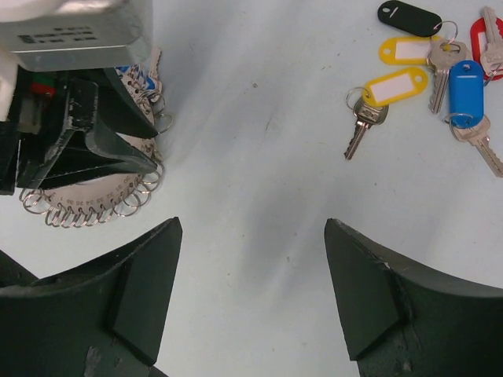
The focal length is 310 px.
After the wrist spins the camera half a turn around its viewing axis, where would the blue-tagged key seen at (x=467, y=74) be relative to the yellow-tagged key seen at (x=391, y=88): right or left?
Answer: left
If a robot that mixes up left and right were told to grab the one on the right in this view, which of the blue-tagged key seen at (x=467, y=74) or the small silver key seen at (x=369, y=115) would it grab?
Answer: the small silver key
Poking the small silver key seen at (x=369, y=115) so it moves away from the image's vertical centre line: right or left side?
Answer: left
